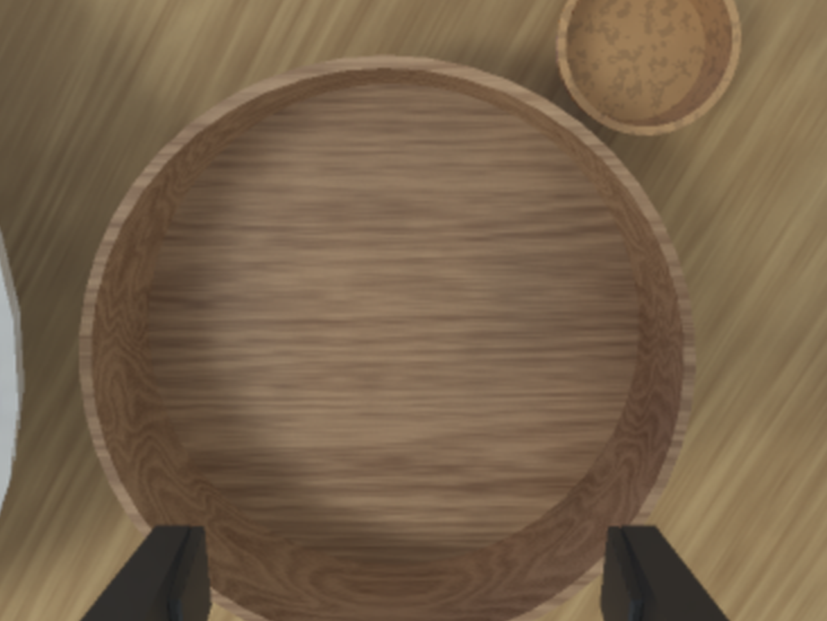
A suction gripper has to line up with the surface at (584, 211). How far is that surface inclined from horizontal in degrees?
0
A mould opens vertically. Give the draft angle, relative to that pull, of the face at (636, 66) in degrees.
90
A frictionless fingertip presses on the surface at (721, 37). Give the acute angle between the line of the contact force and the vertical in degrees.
83
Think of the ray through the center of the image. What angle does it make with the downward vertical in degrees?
11
